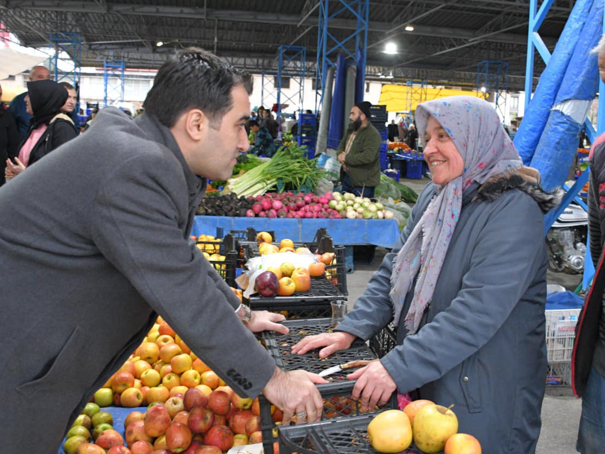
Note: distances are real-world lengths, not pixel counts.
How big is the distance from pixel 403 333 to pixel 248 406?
648mm

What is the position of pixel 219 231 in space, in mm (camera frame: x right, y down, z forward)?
(-649, 32, 4892)

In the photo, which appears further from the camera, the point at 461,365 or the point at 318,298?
the point at 318,298

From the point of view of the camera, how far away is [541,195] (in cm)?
188

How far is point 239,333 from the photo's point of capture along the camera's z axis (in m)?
1.55

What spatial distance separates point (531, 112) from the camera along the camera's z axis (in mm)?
4109

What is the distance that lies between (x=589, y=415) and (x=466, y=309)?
0.60 meters

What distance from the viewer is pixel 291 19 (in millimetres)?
18788

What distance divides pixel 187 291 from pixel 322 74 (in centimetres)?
1383

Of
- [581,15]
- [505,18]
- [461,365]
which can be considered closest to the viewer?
[461,365]

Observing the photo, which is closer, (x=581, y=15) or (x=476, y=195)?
(x=476, y=195)

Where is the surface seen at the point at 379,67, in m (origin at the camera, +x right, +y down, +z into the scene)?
(4.23, -8.74, 32.72)

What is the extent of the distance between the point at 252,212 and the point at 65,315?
5396 mm

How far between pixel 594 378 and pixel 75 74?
29.8 meters

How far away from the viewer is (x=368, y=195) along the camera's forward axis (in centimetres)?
826

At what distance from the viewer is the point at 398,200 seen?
30.8 ft

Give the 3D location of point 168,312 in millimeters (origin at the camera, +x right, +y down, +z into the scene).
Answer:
(-311, 198, 1453)

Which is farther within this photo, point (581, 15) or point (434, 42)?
point (434, 42)

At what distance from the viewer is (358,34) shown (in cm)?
1328

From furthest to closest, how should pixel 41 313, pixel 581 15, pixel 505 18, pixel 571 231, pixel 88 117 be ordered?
1. pixel 88 117
2. pixel 505 18
3. pixel 571 231
4. pixel 581 15
5. pixel 41 313

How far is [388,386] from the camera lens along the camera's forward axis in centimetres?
172

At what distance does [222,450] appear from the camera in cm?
213

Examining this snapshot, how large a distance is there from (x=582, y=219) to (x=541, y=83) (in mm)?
3437
